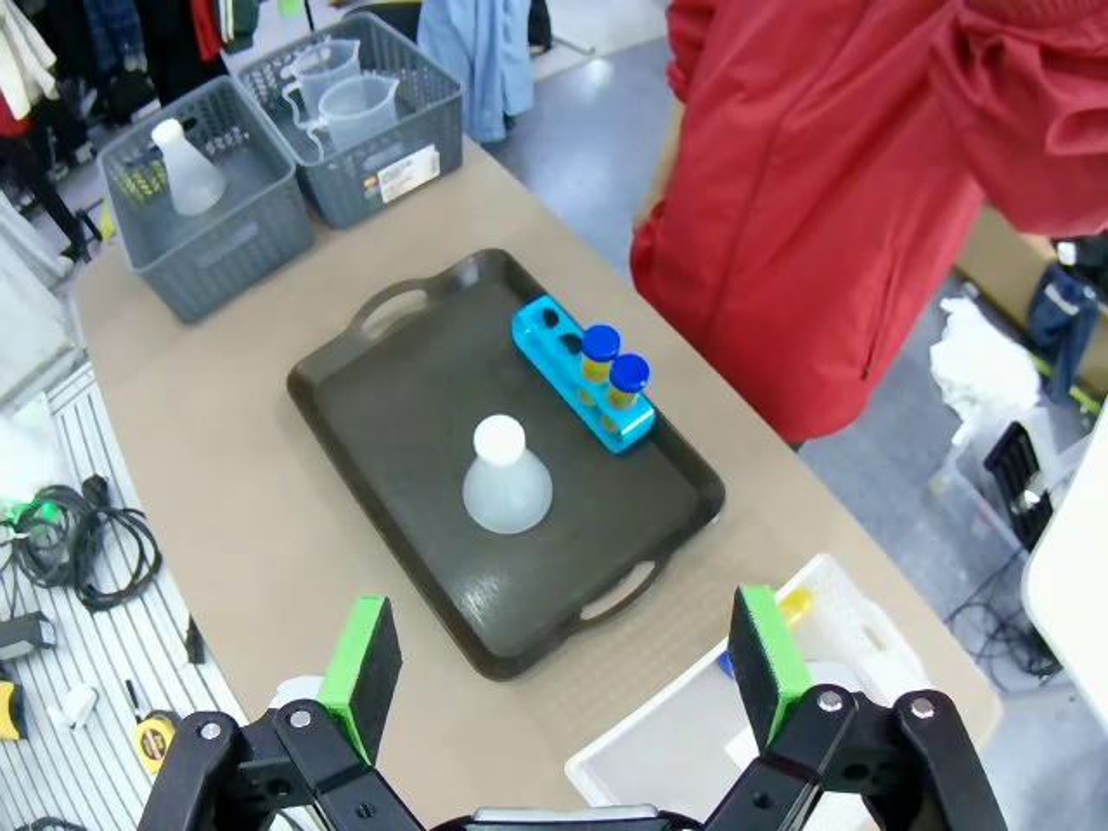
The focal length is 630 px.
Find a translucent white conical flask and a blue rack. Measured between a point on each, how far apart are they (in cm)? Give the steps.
Translucent white conical flask: pixel (504, 482), depth: about 51.2 cm
Blue rack: pixel (572, 362), depth: about 59.6 cm
Difference across the image: about 12.1 cm
Depth difference = 59.6 - 51.2 = 8.4 cm
Straight-line distance = sqrt(difference across the image^2 + depth difference^2) = sqrt(12.1^2 + 8.4^2) = 14.7 cm
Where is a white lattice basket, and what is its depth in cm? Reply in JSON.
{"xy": [693, 745], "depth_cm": 50.9}
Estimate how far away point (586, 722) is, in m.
0.516
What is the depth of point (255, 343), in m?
0.672
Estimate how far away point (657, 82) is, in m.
2.287
